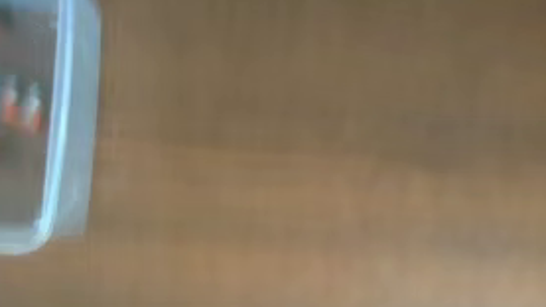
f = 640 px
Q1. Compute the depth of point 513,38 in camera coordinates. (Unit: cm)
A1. 46.6 cm.

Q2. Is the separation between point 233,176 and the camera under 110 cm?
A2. Yes.

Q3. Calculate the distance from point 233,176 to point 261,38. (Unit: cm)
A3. 10.2 cm.

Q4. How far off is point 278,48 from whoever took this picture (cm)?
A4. 47.1 cm.

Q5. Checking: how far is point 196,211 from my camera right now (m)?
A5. 0.455 m.

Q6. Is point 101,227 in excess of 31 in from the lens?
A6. No.

